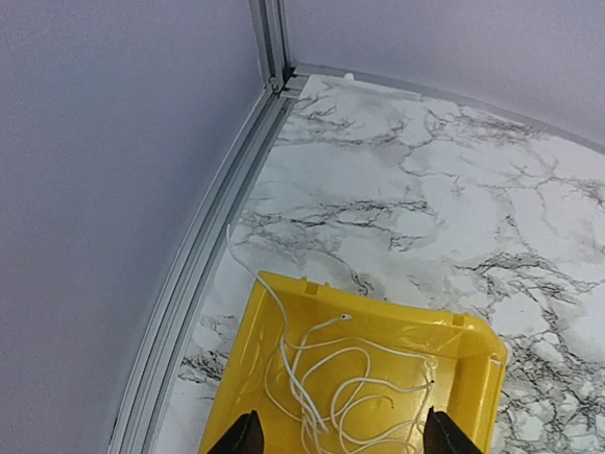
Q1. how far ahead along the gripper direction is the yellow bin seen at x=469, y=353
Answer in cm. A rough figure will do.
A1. 12

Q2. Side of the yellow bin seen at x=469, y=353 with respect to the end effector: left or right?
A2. right

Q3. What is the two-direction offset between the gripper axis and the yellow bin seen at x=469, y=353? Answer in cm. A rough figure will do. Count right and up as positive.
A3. 9, -8

